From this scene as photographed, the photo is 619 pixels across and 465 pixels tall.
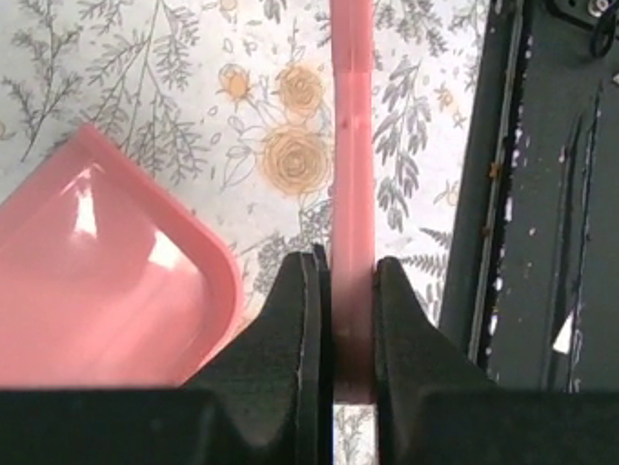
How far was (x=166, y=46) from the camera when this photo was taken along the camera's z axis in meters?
0.430

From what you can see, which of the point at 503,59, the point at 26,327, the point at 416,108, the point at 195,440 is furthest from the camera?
the point at 503,59

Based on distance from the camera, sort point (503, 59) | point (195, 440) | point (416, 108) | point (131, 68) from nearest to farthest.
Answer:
point (195, 440) → point (131, 68) → point (416, 108) → point (503, 59)

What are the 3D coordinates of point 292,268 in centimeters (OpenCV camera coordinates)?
(-0.3, 0.6, 12.9)

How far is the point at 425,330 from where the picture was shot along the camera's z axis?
0.335 ft

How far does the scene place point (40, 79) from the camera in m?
0.405

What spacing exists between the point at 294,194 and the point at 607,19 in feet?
0.868

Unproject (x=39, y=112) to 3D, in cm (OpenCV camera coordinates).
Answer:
(-13.6, -6.2, 40.3)

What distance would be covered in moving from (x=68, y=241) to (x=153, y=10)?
13.4 centimetres

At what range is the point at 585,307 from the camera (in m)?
0.506

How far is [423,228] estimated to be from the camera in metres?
0.474

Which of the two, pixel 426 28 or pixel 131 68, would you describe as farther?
pixel 426 28

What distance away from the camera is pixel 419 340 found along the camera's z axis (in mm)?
99

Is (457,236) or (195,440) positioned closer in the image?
(195,440)

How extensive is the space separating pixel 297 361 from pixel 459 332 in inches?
15.61

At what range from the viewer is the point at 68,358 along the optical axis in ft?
1.298

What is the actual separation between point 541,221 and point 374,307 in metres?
0.413

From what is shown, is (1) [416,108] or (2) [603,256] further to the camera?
(2) [603,256]

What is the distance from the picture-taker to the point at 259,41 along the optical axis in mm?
449

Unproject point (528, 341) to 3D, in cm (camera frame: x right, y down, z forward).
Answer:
(13.8, 6.8, 49.0)

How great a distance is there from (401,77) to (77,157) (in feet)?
0.652

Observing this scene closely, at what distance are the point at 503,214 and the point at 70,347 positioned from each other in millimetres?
269

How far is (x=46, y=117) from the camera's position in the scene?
404 mm
